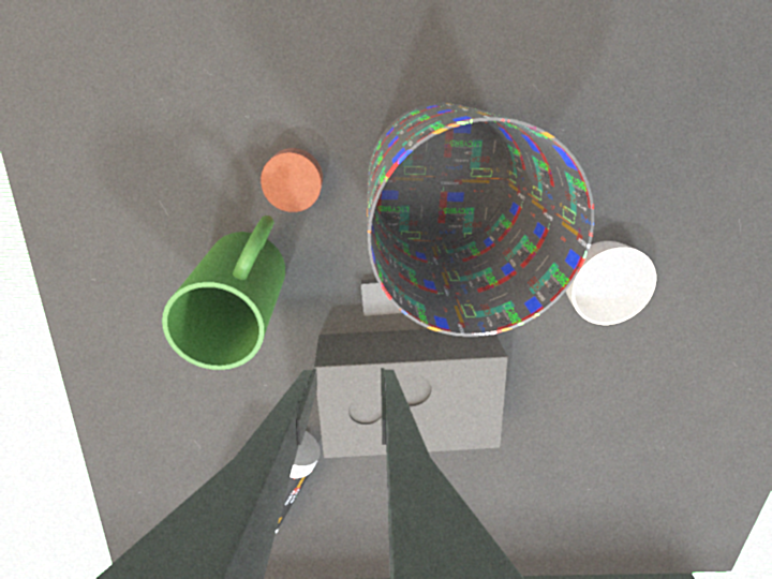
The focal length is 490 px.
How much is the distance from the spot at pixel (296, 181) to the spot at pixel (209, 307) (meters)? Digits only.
0.127

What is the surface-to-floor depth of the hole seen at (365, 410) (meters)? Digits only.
0.003

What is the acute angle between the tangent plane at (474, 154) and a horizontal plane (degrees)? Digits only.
0

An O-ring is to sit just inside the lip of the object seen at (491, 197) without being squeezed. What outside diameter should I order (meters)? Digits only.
0.120

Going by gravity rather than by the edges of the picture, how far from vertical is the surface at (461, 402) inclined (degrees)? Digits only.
90

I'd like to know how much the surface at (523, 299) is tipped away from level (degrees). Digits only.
90

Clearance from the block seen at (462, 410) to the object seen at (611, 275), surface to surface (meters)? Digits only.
0.073

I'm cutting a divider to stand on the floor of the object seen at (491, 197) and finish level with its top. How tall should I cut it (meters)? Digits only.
0.154

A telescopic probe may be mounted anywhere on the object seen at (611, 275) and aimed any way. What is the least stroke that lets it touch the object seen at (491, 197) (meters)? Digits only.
0.087

